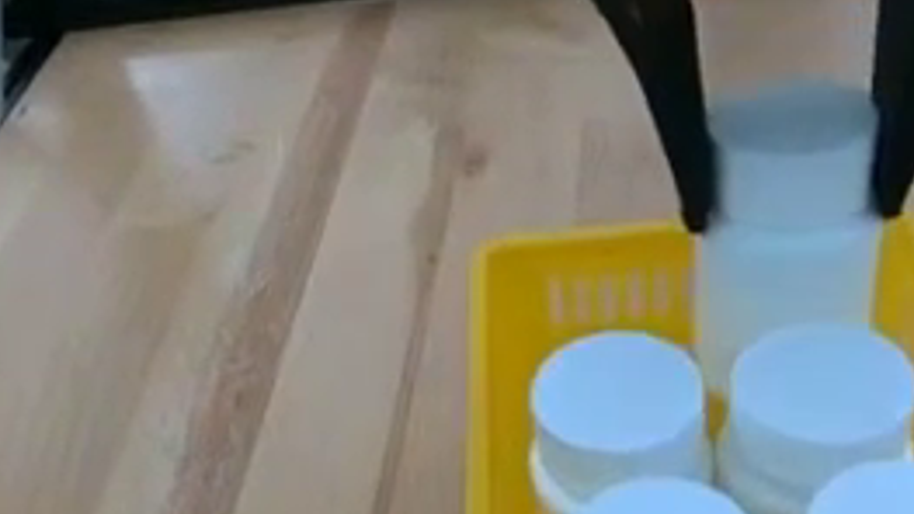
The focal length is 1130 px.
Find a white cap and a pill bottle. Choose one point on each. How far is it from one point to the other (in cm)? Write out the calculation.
White cap: at (794, 133), depth ≈ 23.6 cm
Pill bottle: at (794, 241), depth ≈ 24.2 cm
Difference across the image ≈ 2.2 cm
Depth difference = 24.2 - 23.6 = 0.6 cm
Straight-line distance = sqrt(difference across the image^2 + depth difference^2) = sqrt(2.2^2 + 0.6^2) = 2.3 cm
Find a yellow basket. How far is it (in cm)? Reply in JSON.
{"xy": [568, 286], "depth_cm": 29.8}
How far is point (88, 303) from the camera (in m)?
0.42
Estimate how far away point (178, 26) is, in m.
0.58
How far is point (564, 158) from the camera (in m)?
0.42
